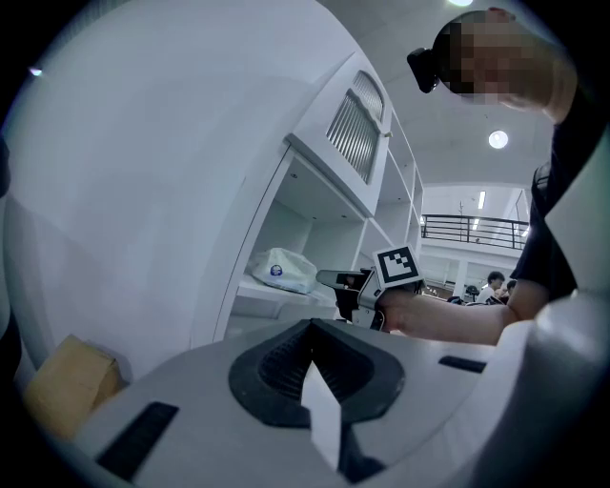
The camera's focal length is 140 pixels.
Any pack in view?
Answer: Yes.
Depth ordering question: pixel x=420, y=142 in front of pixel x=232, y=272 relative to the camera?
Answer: No.
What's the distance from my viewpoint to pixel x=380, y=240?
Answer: About 0.521 meters.
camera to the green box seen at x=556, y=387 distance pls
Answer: Not in frame.
